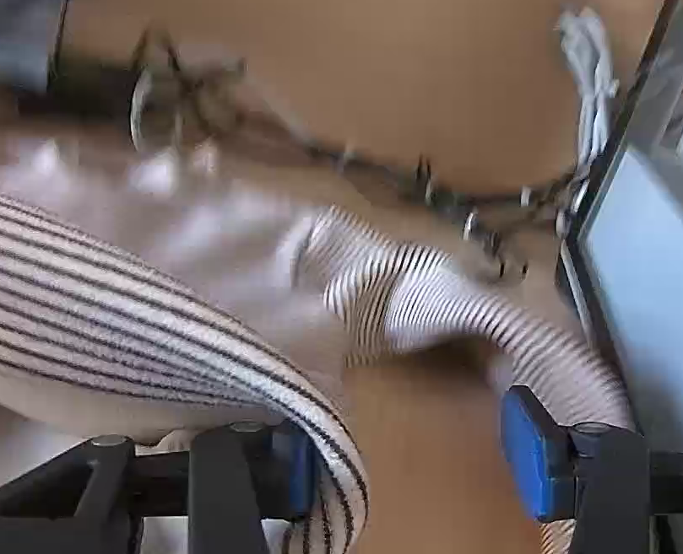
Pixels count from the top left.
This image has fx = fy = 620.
[INFO] pixel (x=317, y=13)/pixel (x=265, y=271) farther from lens: Pixel (x=317, y=13)
[INFO] pixel (x=362, y=196) z-depth: 549 mm
[INFO] less depth (pixel (x=35, y=40) vs pixel (x=583, y=237)): Pixel (x=35, y=40)
[INFO] depth of pixel (x=654, y=379): 323 mm
[INFO] estimated depth of pixel (x=496, y=61): 537 mm
[INFO] measured distance pixel (x=654, y=379) to pixel (x=35, y=40): 436 mm
[INFO] Distance (pixel (x=496, y=61), pixel (x=265, y=271)): 309 mm
